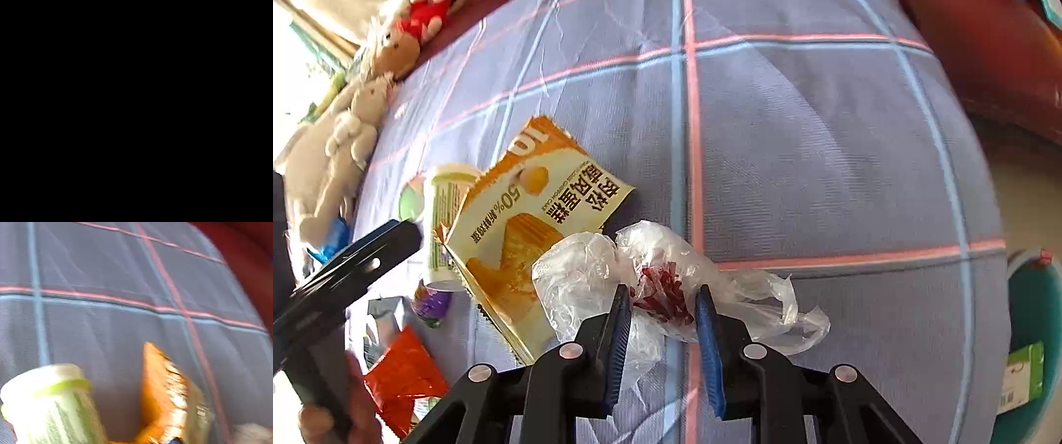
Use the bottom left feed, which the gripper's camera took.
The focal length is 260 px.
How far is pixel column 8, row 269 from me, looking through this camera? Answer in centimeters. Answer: The depth is 23.0 centimeters.
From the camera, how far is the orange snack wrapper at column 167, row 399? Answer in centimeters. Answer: I'd estimate 17.7 centimeters.
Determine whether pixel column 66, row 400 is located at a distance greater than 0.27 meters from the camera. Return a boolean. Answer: False
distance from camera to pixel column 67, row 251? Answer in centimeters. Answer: Roughly 28.6 centimeters from the viewpoint.
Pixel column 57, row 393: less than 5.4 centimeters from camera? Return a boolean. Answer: False
